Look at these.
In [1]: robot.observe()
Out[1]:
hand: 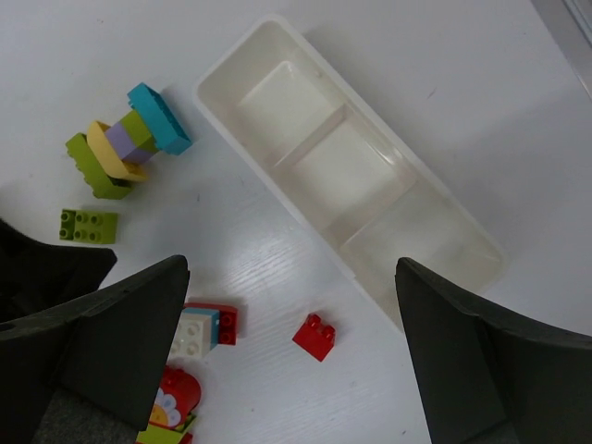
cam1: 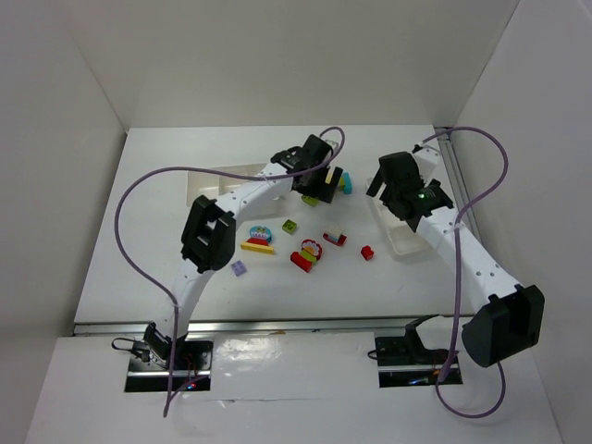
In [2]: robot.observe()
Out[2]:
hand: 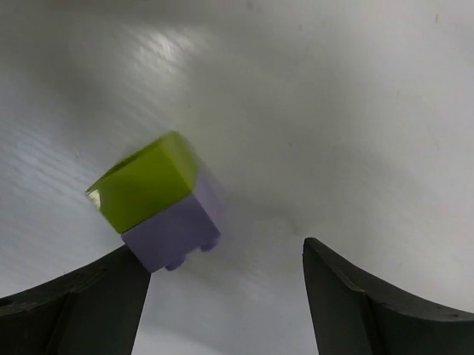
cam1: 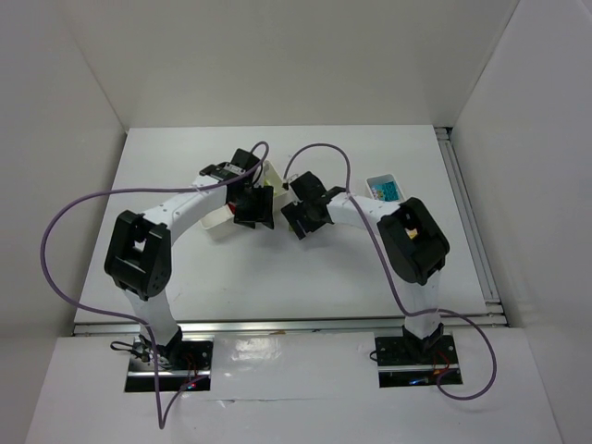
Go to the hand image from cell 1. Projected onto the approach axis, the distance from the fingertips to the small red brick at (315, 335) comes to 1.6 inches.
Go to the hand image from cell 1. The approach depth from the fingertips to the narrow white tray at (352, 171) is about 6.5 inches.
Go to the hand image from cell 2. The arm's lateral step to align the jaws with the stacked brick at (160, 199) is 0.8 inches to the left.
